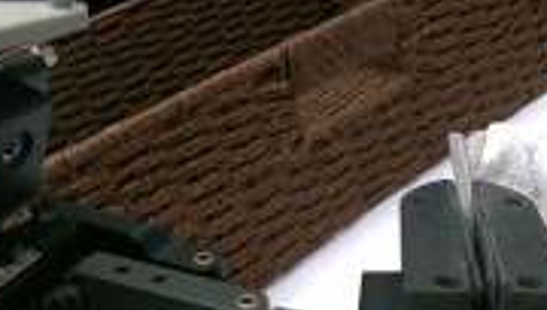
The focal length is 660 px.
Is the separation between the point at (369, 104) and the camera under 30 cm?
(A) No
(B) Yes
Answer: A
Is the point at (387, 189) farther from the camera than the point at (68, 104)?
(A) No
(B) Yes
Answer: A
Can you tell how far the point at (405, 110) is from the camera?
(A) 62.9 cm
(B) 40.1 cm
Answer: B
